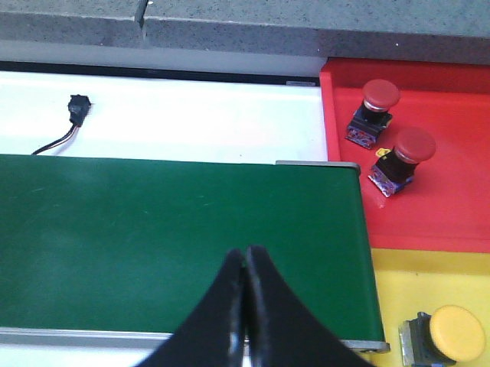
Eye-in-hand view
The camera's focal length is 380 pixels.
**Question:** In the camera's view, would moving the gripper a little to the left bring it sideways nearer to the red button at x=381, y=93?
**Answer:** no

**Question:** Is nudging the smooth yellow plastic button at x=456, y=332 to the left in the camera frame the way to close the gap between it and the gripper?
**Answer:** yes

